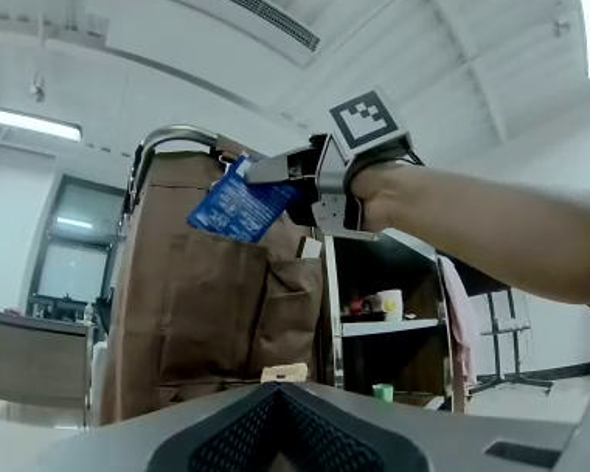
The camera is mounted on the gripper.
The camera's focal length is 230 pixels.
Q: Please tell me the depth of the spot at (x=416, y=247) as seen from the camera. Answer in centimetres. Round it. Leave out the unit.
A: 74
Q: At what distance from the camera does the spot at (x=114, y=395) appear in centimetres? Round it. Leave out the unit.
A: 20
Q: Report the point-to-point distance between the spot at (x=326, y=165) and the spot at (x=298, y=233). Answer in centimetres. Round it. Leave out the unit.
A: 20
Q: Compare the depth of the spot at (x=362, y=374) and the spot at (x=298, y=233). Which is farther?
A: spot at (x=362, y=374)
Q: Under 10 centimetres from the camera, the spot at (x=326, y=165)?
A: No
Q: What's the z-distance of the spot at (x=215, y=260) from the camera in centimetres? Round it. Leave out the unit.
A: 26
